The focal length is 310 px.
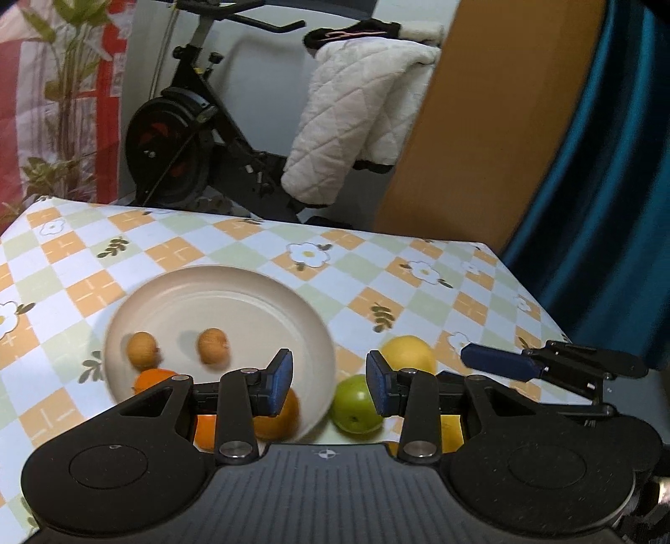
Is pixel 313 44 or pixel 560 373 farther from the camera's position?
pixel 313 44

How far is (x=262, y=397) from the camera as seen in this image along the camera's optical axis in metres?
0.100

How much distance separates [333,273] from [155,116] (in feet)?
3.511

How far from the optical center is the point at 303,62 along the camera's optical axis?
101.2 centimetres

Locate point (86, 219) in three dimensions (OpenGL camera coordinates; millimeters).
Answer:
(-343, 91, -340)

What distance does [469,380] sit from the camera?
9.8cm

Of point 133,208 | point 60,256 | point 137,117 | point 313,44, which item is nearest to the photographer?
point 60,256

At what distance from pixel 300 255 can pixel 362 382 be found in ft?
0.729

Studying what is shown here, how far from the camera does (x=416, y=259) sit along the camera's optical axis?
1.603 feet

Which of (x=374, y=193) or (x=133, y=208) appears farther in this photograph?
(x=374, y=193)

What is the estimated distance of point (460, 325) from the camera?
0.385 meters

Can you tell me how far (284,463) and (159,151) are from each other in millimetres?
1292

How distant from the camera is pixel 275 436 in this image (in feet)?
0.608

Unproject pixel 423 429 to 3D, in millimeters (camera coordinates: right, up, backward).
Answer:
(23, -35, -66)

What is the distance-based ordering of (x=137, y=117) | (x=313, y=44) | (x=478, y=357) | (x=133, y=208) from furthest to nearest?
(x=137, y=117) > (x=313, y=44) > (x=133, y=208) > (x=478, y=357)

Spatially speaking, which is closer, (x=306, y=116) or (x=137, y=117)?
(x=306, y=116)

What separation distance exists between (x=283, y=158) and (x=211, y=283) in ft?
2.692

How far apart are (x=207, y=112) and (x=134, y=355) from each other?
100.6 cm

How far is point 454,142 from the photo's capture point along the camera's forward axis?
1.847 ft

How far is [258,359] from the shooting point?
26.2 centimetres

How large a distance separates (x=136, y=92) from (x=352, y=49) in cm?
102.2

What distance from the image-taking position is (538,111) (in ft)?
1.526

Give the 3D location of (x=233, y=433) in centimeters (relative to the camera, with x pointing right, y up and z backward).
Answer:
(-2.2, -3.5, -6.5)
